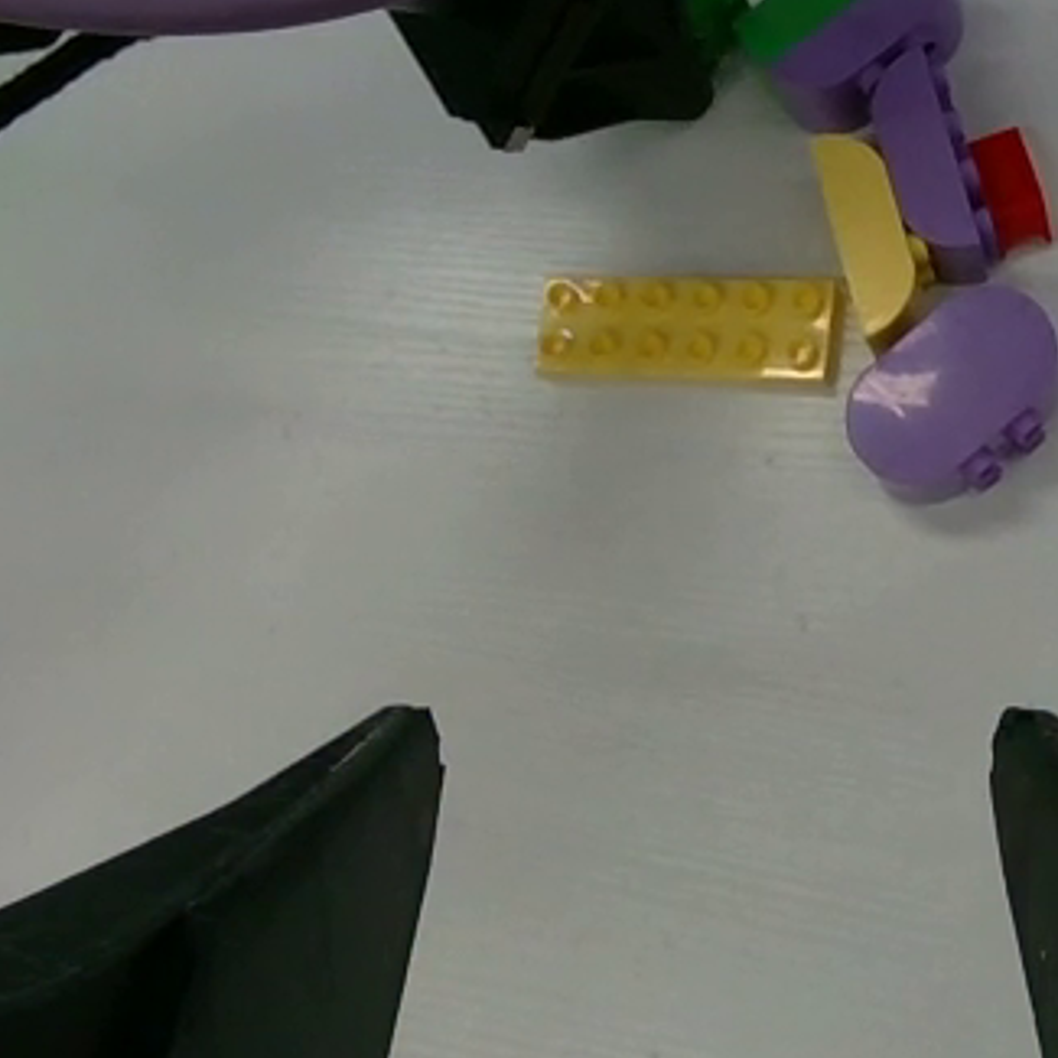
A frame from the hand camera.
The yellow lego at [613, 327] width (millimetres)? approx. 33 mm
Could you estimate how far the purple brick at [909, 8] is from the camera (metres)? approx. 0.366 m
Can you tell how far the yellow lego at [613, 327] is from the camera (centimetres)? approx. 40.2 cm
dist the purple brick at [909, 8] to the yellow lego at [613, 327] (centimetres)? approx. 12.7 cm
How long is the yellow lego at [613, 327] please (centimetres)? approx. 9.6 cm
